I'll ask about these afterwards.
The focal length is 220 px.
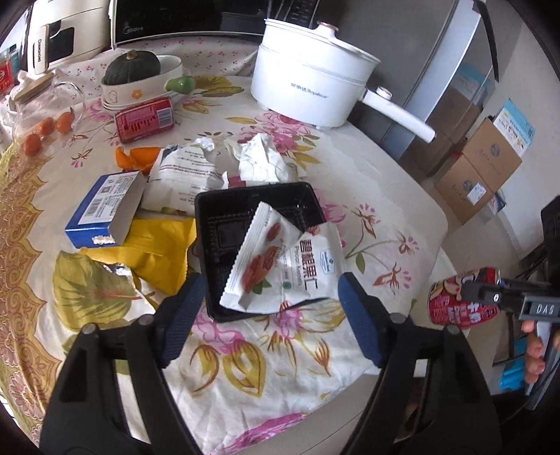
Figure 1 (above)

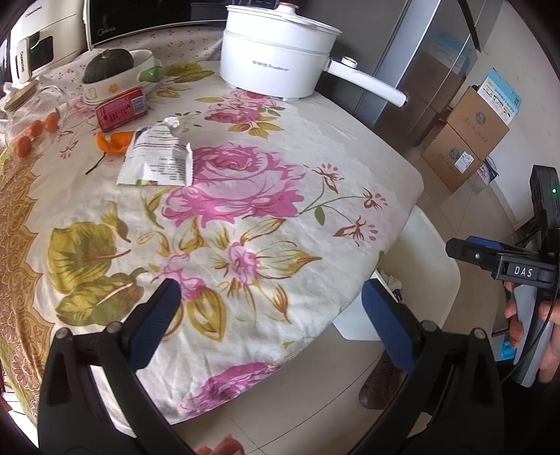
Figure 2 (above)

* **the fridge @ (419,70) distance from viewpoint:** 14.1 inches.
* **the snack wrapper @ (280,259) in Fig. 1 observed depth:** 6.4 inches.
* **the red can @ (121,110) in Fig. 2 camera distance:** 9.2 inches.
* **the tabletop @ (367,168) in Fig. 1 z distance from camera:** 13.5 inches.
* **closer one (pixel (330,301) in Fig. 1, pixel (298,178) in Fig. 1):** Pixel (330,301) in Fig. 1.
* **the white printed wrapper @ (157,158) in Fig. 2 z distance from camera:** 8.4 inches.
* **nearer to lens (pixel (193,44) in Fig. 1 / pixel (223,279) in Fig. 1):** Pixel (223,279) in Fig. 1.
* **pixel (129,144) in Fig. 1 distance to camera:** 9.7 inches.
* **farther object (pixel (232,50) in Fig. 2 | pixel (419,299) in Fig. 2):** Pixel (419,299) in Fig. 2.
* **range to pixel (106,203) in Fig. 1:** 5.8 inches.
